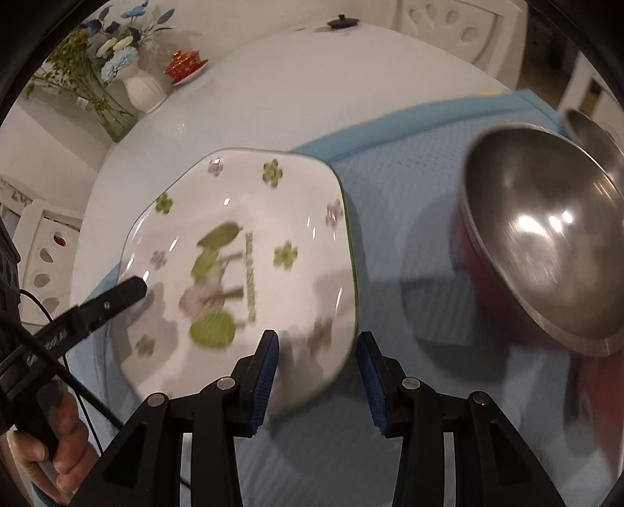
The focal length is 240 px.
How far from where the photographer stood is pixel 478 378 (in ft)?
0.305

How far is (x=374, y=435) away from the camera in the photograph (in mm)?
98

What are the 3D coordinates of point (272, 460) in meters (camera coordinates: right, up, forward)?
(-0.024, -0.107, 0.104)

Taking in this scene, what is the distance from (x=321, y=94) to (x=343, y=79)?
4.3 cm

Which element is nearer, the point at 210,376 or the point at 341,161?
the point at 210,376

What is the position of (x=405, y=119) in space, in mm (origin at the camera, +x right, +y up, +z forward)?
(73, 124, 153)

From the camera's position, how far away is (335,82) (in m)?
0.208

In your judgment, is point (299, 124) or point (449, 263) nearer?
point (449, 263)

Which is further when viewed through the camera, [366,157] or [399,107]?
[399,107]

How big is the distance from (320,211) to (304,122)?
12.2 cm

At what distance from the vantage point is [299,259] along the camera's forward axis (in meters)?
0.132

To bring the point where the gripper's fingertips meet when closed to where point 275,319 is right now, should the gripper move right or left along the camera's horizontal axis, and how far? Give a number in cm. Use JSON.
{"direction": "left", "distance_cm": 2.3}

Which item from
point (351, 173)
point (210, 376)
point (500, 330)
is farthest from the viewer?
point (351, 173)

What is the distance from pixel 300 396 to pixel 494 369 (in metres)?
0.103

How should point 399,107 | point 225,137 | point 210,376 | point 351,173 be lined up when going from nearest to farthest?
point 210,376, point 351,173, point 399,107, point 225,137

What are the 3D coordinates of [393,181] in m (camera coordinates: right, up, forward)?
(0.050, 0.058, 0.139)

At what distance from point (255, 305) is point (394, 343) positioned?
0.078 metres

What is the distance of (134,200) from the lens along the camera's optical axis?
236mm

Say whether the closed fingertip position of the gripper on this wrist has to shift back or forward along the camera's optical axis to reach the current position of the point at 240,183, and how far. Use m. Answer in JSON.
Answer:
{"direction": "forward", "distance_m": 0.021}

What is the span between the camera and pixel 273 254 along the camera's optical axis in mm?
138

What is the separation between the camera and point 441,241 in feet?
0.394

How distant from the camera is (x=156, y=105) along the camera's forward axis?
371 millimetres

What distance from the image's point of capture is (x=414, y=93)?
17.4cm

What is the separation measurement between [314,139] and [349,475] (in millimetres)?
236

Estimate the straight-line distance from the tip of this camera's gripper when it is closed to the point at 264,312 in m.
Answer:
0.033

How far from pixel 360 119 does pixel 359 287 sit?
0.150 metres

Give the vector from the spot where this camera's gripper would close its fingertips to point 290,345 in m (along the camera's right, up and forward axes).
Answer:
(-0.014, -0.001, -0.010)
